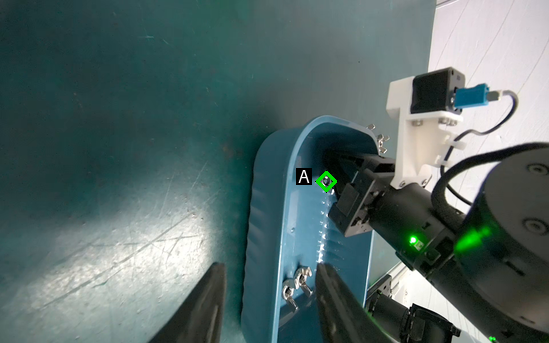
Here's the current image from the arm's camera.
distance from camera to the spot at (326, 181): 26.2cm
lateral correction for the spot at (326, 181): Right
